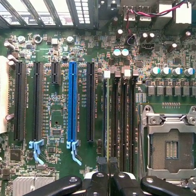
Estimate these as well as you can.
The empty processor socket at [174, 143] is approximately 5 cm in width.
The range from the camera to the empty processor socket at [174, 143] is 19 cm.
